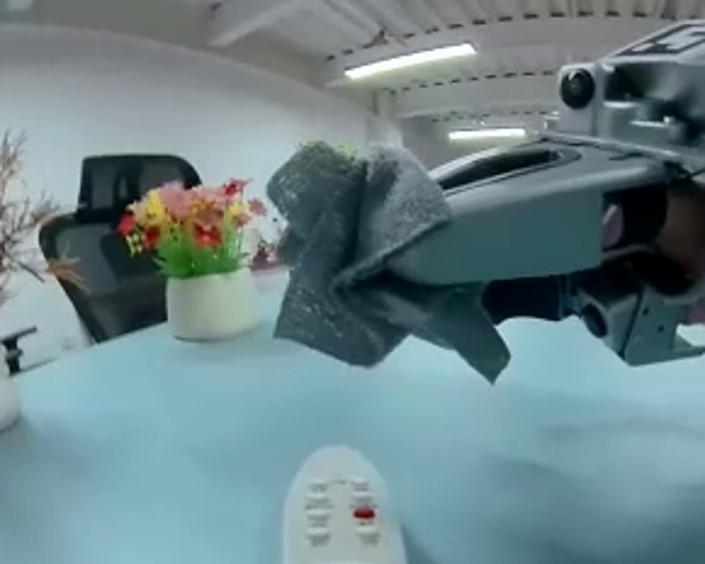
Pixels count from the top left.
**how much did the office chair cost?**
i can't tell what the chair cost from a photo.

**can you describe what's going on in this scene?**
a robotic gripper is holding a crumpled grey cloth above a light blue table. there's a white remote on the table in front, along with a white pot of colourful flowers further back. behind it all are a black office chair, a pale wall and a ceiling with bright strip lights.

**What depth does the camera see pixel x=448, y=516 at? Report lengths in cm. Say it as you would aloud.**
Thirteen centimetres

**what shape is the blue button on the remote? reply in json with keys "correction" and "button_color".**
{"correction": "there's no blue button to be seen on the remote, the one that stands out is red", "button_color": "red"}

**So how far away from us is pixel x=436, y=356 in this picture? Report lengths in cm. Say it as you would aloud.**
Thirty-four centimetres

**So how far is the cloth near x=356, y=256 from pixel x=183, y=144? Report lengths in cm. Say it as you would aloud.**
Three hundred seventy-three centimetres

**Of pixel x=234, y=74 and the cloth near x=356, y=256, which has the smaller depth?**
The cloth near x=356, y=256

